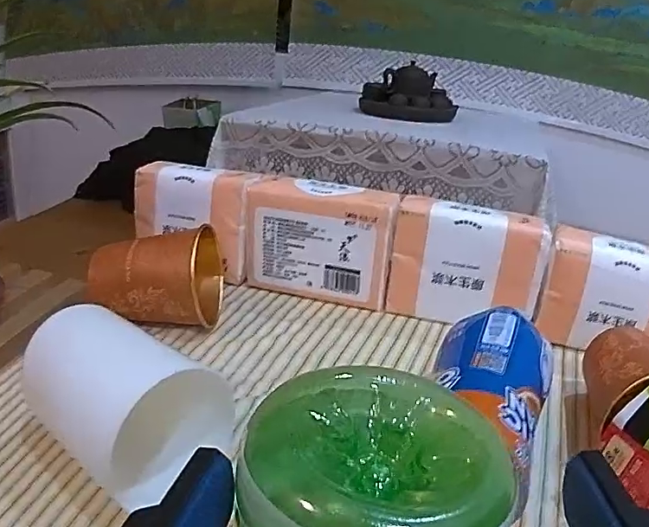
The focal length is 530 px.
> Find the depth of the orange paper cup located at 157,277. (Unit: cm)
34.3 cm
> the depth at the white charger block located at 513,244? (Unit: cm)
Not in view
